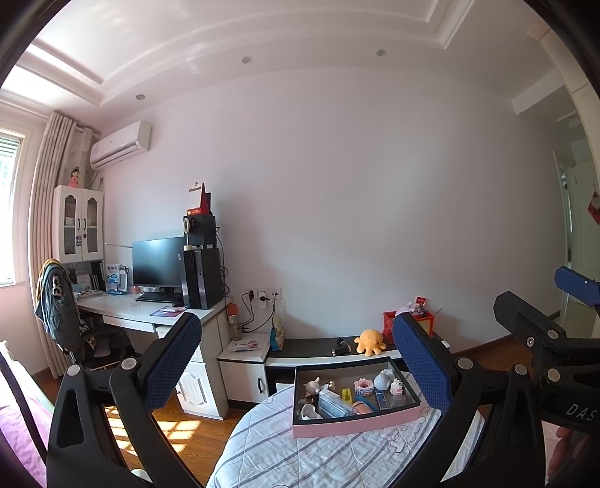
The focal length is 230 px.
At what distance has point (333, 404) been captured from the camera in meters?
0.413

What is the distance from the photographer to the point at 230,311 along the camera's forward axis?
1511 mm

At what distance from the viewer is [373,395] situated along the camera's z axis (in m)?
0.482

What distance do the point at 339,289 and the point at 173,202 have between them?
57.77 inches

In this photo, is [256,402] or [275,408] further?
[256,402]

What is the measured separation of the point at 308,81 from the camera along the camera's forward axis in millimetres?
1564

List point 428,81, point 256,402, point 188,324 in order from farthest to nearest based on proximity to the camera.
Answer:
point 428,81, point 256,402, point 188,324

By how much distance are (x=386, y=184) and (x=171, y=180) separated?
5.576ft

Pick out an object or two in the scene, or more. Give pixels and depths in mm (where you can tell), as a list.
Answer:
- striped cloth [318, 457]
- shallow pink-sided box [356, 427]: 363 mm
- desk [142, 312]: 1221 mm
- yellow plush octopus [370, 340]: 1276 mm
- low black-topped cabinet [311, 347]: 1446 mm

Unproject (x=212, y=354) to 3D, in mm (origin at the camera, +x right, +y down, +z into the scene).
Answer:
(-492, 642, 1219)

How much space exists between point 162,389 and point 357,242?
157.3 cm

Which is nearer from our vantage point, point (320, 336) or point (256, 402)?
point (256, 402)

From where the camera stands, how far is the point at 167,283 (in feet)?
4.959

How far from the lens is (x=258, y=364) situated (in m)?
1.226

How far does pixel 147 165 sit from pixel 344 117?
175.2 cm

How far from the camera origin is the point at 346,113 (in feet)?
5.085

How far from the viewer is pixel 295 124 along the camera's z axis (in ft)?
5.200

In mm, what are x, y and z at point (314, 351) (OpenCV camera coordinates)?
(128, 669, 1372)
